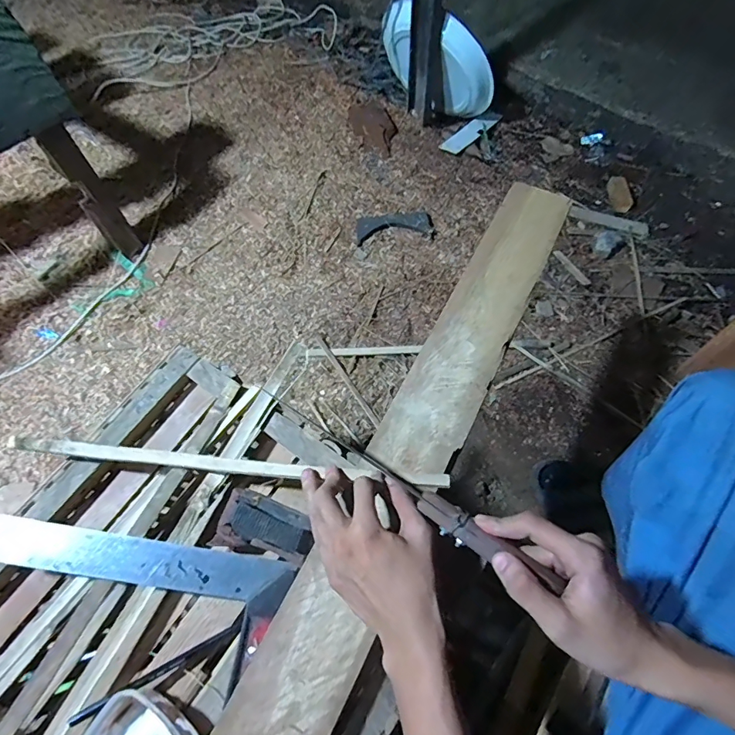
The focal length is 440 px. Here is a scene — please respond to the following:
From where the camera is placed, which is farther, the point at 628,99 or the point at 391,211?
the point at 628,99

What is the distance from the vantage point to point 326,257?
3.690 feet

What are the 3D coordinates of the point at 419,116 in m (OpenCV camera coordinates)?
(0.162, -0.780, 1.364)

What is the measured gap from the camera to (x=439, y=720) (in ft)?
0.987

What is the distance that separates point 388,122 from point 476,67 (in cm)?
28.3

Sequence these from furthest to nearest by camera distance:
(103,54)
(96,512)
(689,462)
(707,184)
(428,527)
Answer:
1. (103,54)
2. (707,184)
3. (96,512)
4. (689,462)
5. (428,527)

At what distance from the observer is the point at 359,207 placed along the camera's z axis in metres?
1.197

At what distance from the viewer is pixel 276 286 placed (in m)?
1.089

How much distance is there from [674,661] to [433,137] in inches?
53.98

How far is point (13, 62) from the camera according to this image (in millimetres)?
734

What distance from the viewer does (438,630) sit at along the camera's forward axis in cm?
33.4

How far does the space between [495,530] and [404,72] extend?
147.7cm

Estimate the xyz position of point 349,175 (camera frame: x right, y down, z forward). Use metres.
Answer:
(-0.052, -0.552, 1.260)

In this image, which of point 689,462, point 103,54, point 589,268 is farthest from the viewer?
point 103,54

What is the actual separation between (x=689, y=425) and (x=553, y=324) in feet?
1.953

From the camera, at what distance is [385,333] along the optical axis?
101.5 centimetres

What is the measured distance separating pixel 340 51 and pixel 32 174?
1192 millimetres

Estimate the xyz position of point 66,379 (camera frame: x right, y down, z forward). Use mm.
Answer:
(-685, 27, 995)

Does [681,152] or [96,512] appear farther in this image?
[681,152]

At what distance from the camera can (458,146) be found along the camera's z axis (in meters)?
1.284

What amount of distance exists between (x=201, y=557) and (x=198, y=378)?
0.651 feet

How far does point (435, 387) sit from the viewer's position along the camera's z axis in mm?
470

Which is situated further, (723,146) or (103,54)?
(103,54)
